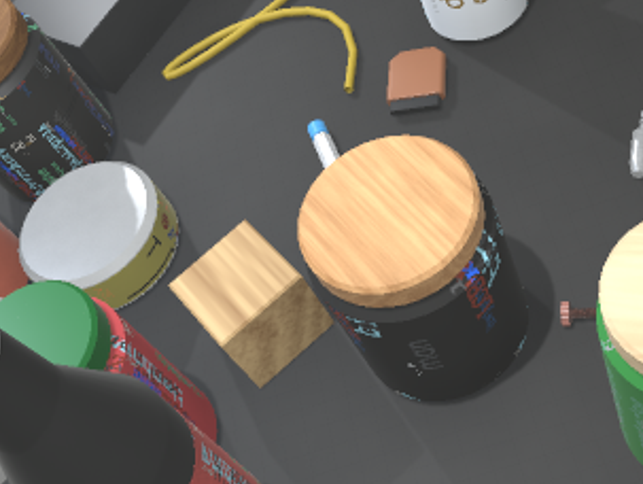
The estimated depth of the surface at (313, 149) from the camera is twenty-three inches.
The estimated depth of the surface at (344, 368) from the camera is twenty inches.
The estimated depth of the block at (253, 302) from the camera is nineteen inches.
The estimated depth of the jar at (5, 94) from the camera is twenty-two inches.
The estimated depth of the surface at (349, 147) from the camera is twenty-three inches.
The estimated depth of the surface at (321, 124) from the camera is twenty-three inches.
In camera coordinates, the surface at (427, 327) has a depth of sixteen inches.
